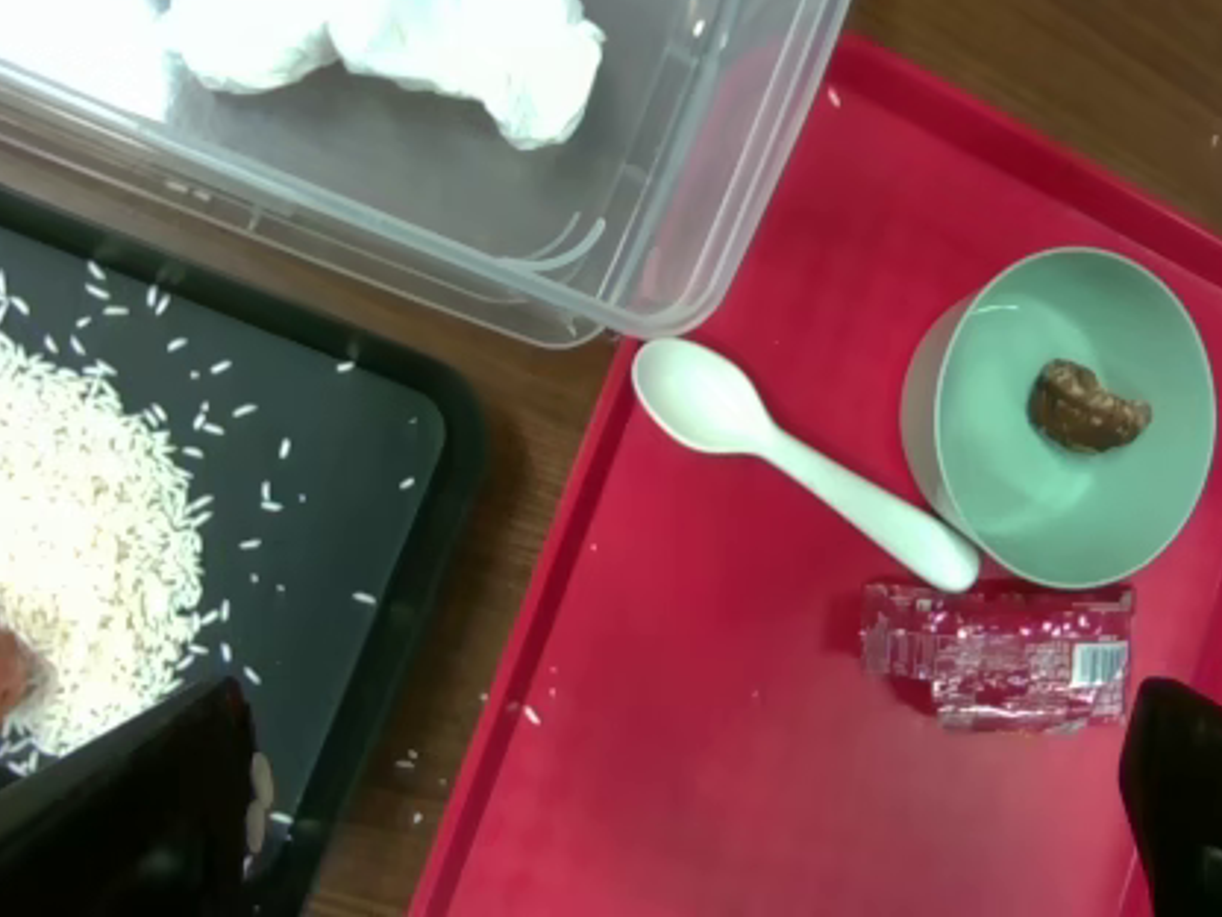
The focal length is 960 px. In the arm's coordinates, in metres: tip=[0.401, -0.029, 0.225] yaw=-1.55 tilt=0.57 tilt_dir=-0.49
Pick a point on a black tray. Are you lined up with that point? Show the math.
Black tray: at (380, 421)
Spot straight below the gripper: (486, 512)
Gap right in the image: about -0.034 m
Gap up in the image: about 0.030 m
Image right, in the arm's axes = (cos(yaw), sin(yaw)) = (cos(-1.55), sin(-1.55)) = (0.021, -1.000)
Image up, in the arm's axes = (-sin(yaw), cos(yaw)) = (1.000, 0.021)
Move = gap right * image right + gap up * image up = -0.034 * (0.021, -1.000) + 0.030 * (1.000, 0.021) = (0.029, 0.035) m
Goal = tip + move = (0.401, -0.029) + (0.029, 0.035) = (0.430, 0.006) m
Length of the move = sqrt(0.029^2 + 0.035^2) = 0.045 m
Lined up (within 0.02 m)? 0.045 >= 0.02, so no
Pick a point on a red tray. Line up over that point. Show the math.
Red tray: at (727, 783)
Spot straight below the gripper: (486, 512)
Gap right in the image: about 0.087 m
Gap up in the image: about -0.099 m
Image right, in the arm's axes = (cos(yaw), sin(yaw)) = (cos(-1.55), sin(-1.55)) = (0.021, -1.000)
Image up, in the arm's axes = (-sin(yaw), cos(yaw)) = (1.000, 0.021)
Move = gap right * image right + gap up * image up = 0.087 * (0.021, -1.000) + (-0.099) * (1.000, 0.021) = (-0.097, -0.089) m
Goal = tip + move = (0.401, -0.029) + (-0.097, -0.089) = (0.304, -0.118) m
Length of the move = sqrt((-0.097)^2 + (-0.089)^2) = 0.132 m
Lined up before moving (within 0.02 m)? 0.132 >= 0.02, so no
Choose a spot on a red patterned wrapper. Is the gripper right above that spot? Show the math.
Red patterned wrapper: at (1011, 651)
Spot straight below the gripper: (486, 512)
Gap right in the image: about 0.194 m
Gap up in the image: about -0.054 m
Image right, in the arm's axes = (cos(yaw), sin(yaw)) = (cos(-1.55), sin(-1.55)) = (0.021, -1.000)
Image up, in the arm's axes = (-sin(yaw), cos(yaw)) = (1.000, 0.021)
Move = gap right * image right + gap up * image up = 0.194 * (0.021, -1.000) + (-0.054) * (1.000, 0.021) = (-0.050, -0.195) m
Goal = tip + move = (0.401, -0.029) + (-0.050, -0.195) = (0.351, -0.224) m
Length of the move = sqrt((-0.050)^2 + (-0.195)^2) = 0.201 m
Lined up (within 0.02 m)? 0.201 >= 0.02, so no
